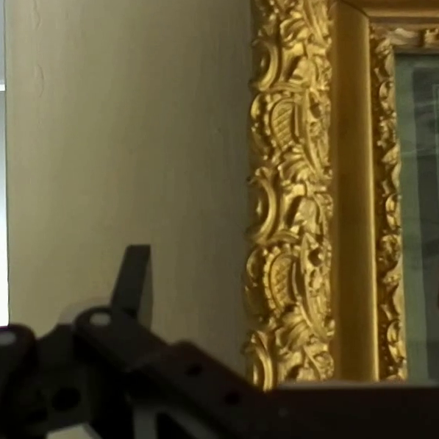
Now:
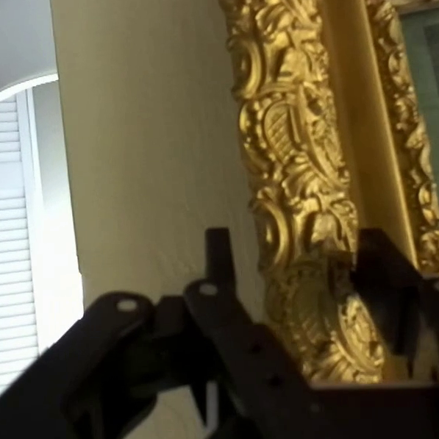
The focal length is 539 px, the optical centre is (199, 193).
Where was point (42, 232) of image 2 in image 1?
out of view
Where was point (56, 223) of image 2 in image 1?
out of view
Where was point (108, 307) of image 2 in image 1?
on the gripper
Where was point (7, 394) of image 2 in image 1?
on the gripper
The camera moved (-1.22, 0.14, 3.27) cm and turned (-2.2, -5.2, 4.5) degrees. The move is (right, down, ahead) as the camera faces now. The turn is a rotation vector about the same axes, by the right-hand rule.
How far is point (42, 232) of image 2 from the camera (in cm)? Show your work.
Match in image 1: out of view, so can't triangulate
Depth: about 162.9 cm
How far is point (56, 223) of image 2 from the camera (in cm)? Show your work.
Match in image 1: out of view, so can't triangulate
Depth: about 164.5 cm
